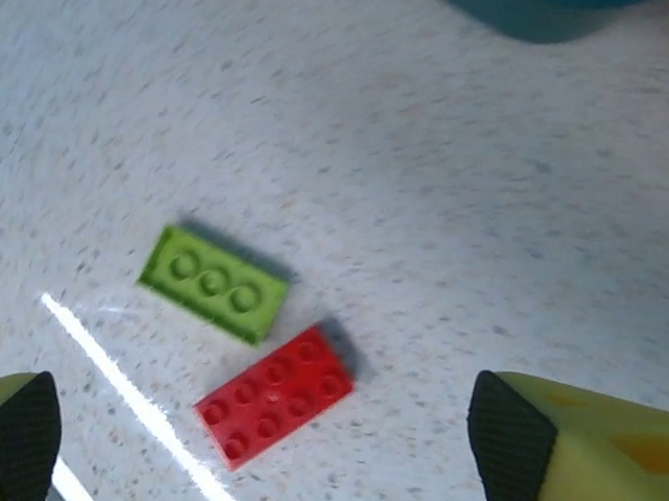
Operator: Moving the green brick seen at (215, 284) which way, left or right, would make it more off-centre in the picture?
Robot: left
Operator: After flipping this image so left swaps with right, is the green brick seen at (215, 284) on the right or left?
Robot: right
